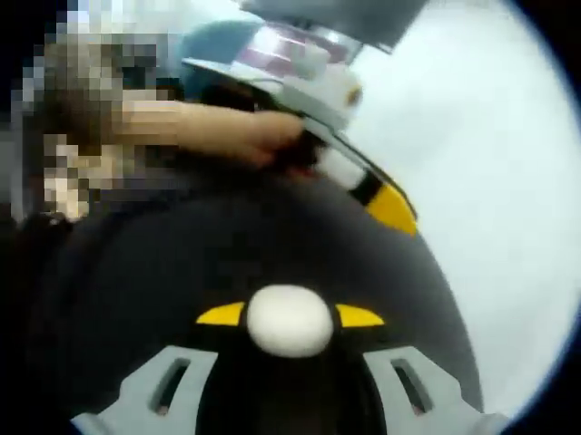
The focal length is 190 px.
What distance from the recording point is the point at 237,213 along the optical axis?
0.190m

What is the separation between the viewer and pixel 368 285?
0.211 m

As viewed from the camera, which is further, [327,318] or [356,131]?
[356,131]

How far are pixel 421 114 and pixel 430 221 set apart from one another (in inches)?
19.63

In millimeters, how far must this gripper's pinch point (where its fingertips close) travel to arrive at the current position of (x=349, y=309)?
37

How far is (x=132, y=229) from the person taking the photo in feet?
0.374

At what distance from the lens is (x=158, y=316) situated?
0.086 metres

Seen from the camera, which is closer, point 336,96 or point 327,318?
point 327,318

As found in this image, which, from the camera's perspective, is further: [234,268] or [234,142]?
[234,142]

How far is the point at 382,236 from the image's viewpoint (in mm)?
338

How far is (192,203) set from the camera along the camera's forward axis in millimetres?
168

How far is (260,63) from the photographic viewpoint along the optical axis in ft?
1.664

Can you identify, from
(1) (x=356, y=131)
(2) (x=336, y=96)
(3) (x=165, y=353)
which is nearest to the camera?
(3) (x=165, y=353)

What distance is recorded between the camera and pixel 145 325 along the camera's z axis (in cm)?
7.7

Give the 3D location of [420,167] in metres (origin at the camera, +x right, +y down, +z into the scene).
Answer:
(0.498, -0.198, 0.599)

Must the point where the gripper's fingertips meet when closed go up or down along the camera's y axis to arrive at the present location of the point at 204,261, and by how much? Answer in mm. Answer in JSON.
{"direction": "up", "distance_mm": 22}

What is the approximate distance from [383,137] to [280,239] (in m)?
0.942

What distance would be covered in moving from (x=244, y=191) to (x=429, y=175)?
2.161ft

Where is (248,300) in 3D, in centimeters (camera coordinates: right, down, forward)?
(-3.1, 6.0, 12.9)

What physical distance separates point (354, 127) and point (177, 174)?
1303 mm

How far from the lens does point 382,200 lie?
131 millimetres

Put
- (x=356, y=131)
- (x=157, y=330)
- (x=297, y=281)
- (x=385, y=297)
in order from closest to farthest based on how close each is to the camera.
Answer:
(x=157, y=330)
(x=297, y=281)
(x=385, y=297)
(x=356, y=131)

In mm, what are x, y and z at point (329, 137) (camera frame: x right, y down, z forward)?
(31, -66, 143)

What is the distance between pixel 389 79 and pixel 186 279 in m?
1.410

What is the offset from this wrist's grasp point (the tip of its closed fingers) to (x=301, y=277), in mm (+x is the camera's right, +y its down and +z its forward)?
(-2, 0, 44)

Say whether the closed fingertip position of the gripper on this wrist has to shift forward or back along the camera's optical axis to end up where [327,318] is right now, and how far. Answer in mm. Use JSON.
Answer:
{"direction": "back", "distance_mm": 33}

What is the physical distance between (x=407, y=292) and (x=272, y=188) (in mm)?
257
